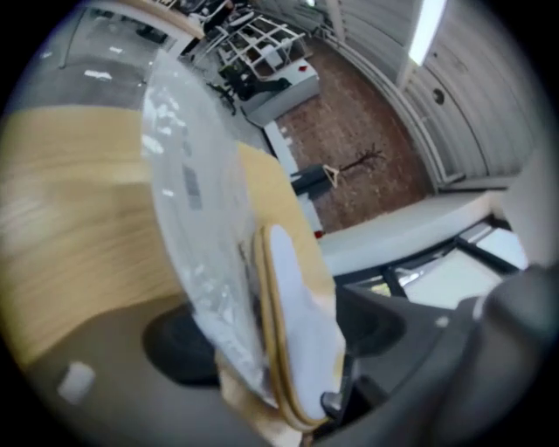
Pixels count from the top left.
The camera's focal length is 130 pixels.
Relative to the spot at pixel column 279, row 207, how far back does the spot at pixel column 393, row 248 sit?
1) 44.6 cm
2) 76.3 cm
2
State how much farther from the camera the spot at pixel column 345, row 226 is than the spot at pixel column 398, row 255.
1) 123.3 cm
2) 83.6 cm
1
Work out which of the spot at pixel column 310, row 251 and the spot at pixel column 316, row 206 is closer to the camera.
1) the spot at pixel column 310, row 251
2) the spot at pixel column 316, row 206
1
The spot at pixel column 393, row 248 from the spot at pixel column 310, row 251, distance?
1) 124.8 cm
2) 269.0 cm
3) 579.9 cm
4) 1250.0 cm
1
